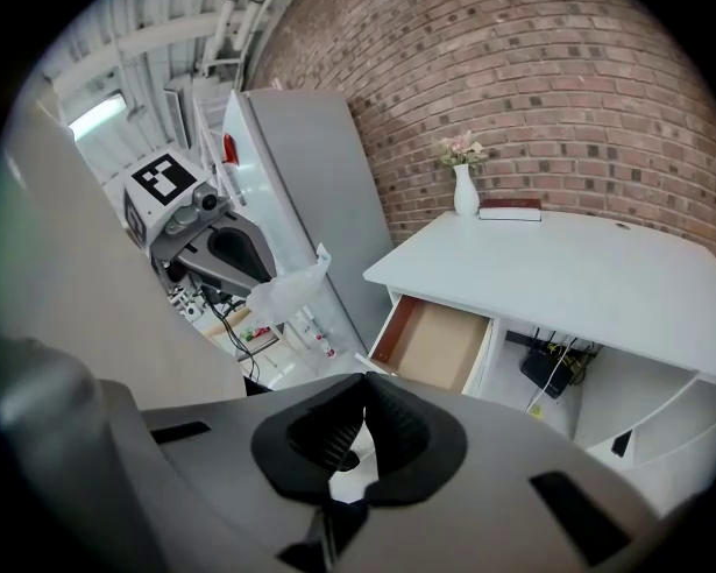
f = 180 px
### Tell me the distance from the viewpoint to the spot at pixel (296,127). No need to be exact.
Around 61 cm

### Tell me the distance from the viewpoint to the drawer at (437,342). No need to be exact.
Around 55 cm

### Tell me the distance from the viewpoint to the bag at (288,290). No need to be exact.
Around 17 cm

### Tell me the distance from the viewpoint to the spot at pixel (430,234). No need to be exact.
Around 65 cm

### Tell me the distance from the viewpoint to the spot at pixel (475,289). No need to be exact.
Around 34 cm

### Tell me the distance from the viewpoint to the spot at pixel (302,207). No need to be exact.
Around 73 cm

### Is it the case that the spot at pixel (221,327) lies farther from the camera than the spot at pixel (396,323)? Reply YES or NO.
YES

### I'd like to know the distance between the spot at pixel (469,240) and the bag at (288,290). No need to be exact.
Around 57 cm

